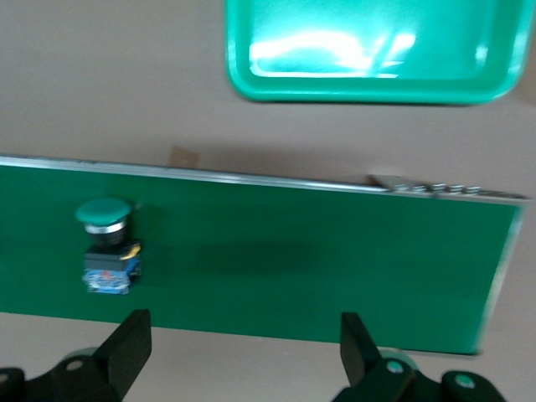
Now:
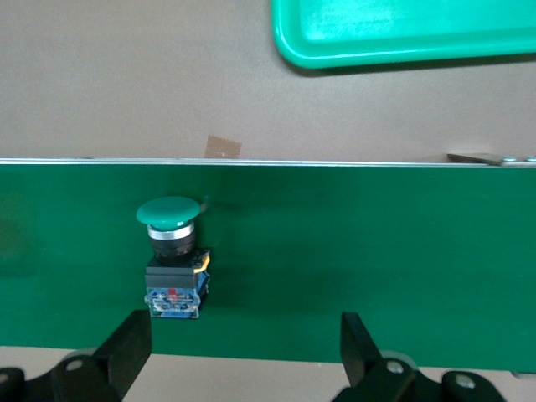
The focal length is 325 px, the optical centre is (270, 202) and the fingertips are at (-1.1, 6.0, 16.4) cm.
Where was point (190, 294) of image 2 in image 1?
[121, 275]
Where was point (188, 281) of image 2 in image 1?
[119, 265]
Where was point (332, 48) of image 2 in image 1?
[278, 84]
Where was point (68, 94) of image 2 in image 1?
[51, 101]
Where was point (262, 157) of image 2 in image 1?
[213, 167]
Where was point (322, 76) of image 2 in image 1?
[268, 105]
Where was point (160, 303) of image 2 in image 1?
[95, 281]
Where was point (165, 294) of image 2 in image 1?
[100, 274]
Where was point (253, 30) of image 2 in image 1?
[212, 61]
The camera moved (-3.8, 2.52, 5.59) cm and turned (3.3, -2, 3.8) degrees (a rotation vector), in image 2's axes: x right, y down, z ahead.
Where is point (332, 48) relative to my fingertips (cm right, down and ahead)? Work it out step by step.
Match in image 1: (278, 84)
Lens distortion: small
Without the rotation = (278, 84) rotated by (-3.3, 2, -3.8) degrees = (282, 104)
Shift in y = 104 - 48 = 56 px
Pixels from centre = 104 - 202 = -98 px
Depth = (focal length · move down - pixels from centre · move ahead) / shift = (325 · 2.52 - (-98) · 5.59) / 56 = (819 - (-547.82)) / 56 = 1366.82 / 56 = 24.4 cm
Right of the camera ≈ 4.8 cm
Down from the camera ≈ -11.7 cm
From the fingertips = (right, down, depth) - fingertips = (4.8, -11.7, 24.4) - (-1.1, 6.0, 16.4) = (5.9, -17.7, 8.0) cm
Between the fingers? no
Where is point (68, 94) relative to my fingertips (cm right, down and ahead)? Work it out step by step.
Match in image 1: (51, 101)
Lens distortion: small
Without the rotation = (51, 101) rotated by (-3.3, 2, -3.8) degrees = (65, 137)
Shift in y = 137 - 94 = 43 px
Pixels from centre = 137 - 202 = -65 px
Depth = (focal length · move down - pixels from centre · move ahead) / shift = (325 · 2.52 - (-65) · 5.59) / 43 = (819 - (-363.35)) / 43 = 1182.35 / 43 = 27.5 cm
Right of the camera ≈ -17.3 cm
Down from the camera ≈ -9.2 cm
From the fingertips = (right, down, depth) - fingertips = (-17.3, -9.2, 27.5) - (-1.1, 6.0, 16.4) = (-16.2, -15.2, 11.1) cm
Between the fingers? no
